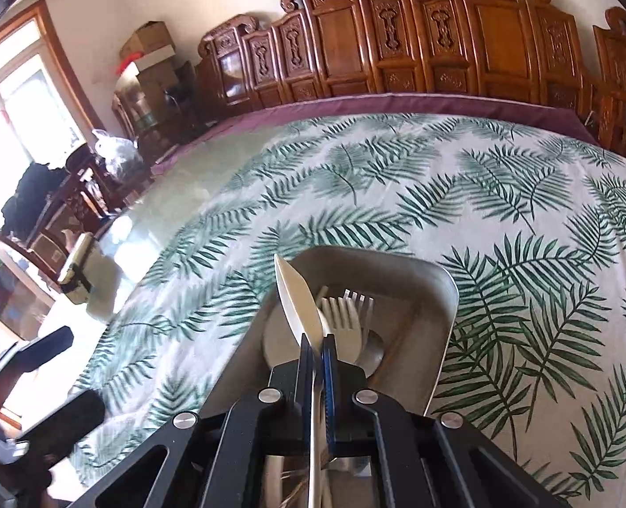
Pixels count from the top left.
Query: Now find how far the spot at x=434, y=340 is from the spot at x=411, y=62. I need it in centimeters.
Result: The distance is about 113.7 cm.
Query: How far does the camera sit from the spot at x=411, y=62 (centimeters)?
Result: Maybe 85.7 cm.
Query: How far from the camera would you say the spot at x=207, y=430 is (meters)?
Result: Close to 0.064 m.
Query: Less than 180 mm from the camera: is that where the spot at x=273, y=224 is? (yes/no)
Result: no
